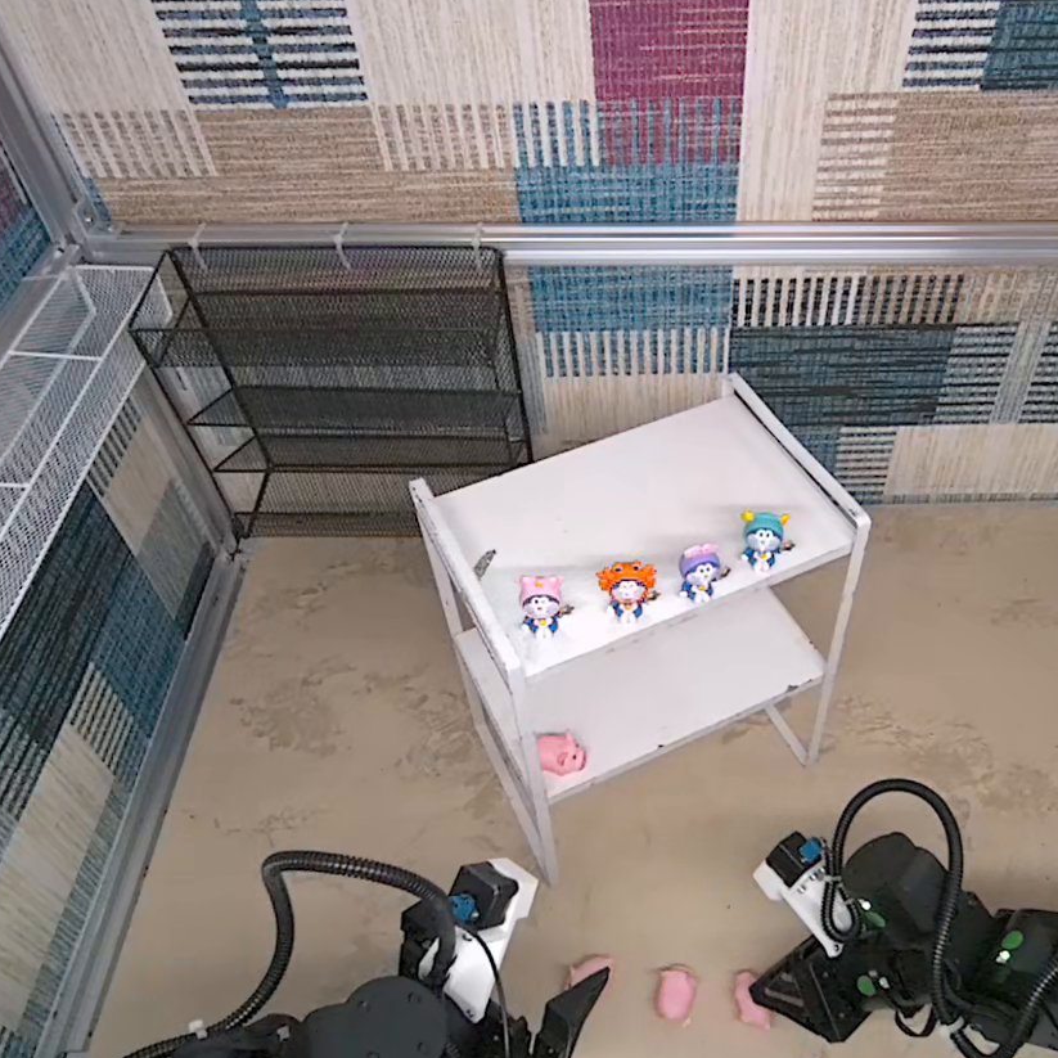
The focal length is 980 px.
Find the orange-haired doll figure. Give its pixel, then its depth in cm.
(627, 585), 67.1 cm
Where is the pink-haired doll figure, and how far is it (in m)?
(540, 606), 0.664 m
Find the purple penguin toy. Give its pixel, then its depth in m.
(699, 566), 0.681 m
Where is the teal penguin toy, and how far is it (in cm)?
(764, 534), 70.1 cm
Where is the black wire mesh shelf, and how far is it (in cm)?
(315, 386), 111.9 cm
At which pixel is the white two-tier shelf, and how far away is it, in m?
(633, 588), 0.672 m
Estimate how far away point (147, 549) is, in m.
1.094
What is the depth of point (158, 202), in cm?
93.9
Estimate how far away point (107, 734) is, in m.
1.007
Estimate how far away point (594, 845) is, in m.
0.948
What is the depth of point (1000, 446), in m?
1.214
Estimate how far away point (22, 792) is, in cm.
87.2
